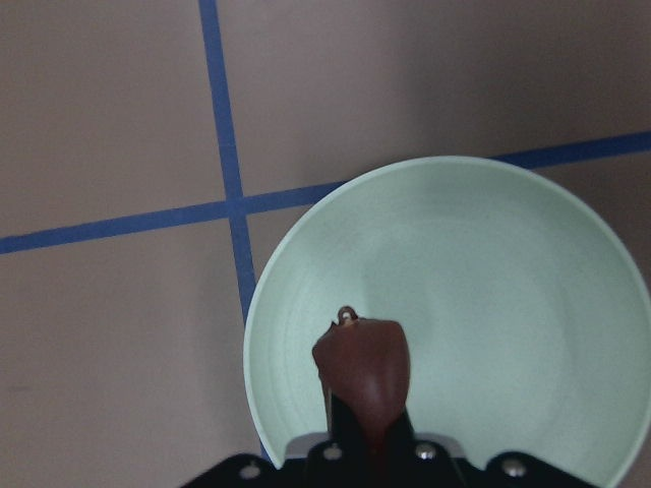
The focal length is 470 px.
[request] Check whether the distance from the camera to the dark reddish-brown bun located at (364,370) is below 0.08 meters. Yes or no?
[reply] No.
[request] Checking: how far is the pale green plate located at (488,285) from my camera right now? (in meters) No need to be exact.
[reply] 0.25 meters.
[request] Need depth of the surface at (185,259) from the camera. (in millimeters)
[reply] 263 millimeters.
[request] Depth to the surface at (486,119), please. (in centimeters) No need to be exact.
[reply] 25 centimeters.
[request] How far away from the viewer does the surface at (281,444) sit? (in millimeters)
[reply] 238 millimeters.
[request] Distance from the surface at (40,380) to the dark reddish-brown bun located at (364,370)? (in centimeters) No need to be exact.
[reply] 23 centimeters.
